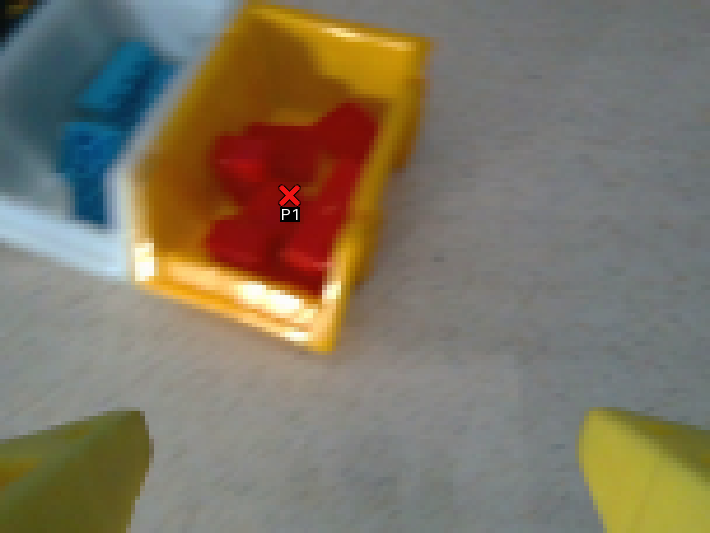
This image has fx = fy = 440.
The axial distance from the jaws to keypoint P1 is 17.8 cm.
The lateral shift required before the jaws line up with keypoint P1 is 4.1 cm left.
